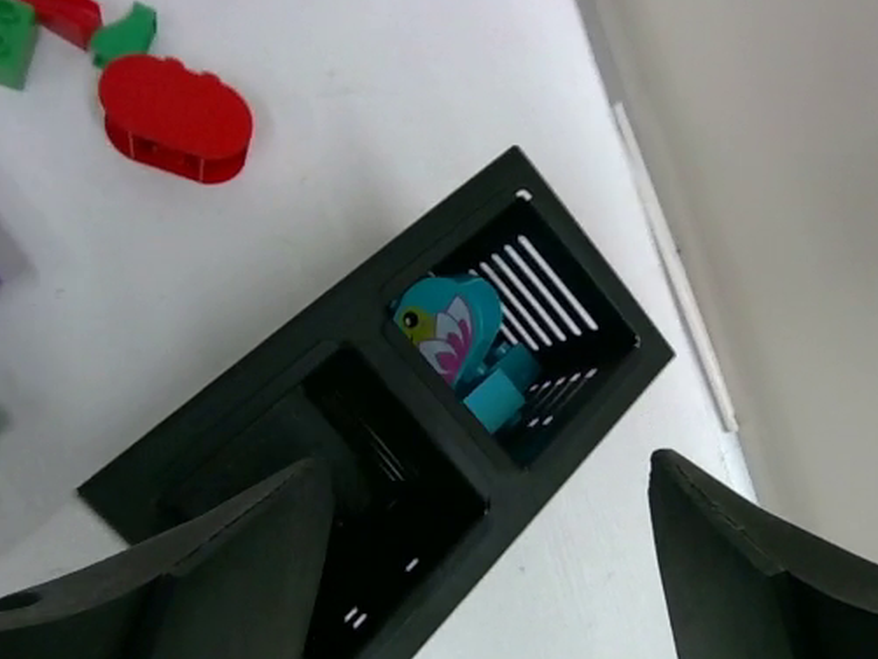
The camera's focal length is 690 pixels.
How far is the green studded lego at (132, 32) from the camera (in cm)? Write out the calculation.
True span ≈ 3.6 cm
Edge pixels: (93, 61), (155, 16)
Apparent span = √((155 - 93)² + (61 - 16)²) = 77 px
Distance from the camera = focal length × true span / apparent span = 690 × 3.6 / 77 = 32.3 cm
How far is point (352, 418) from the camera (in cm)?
30.8
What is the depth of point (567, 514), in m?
0.40
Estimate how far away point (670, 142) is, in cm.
47.5
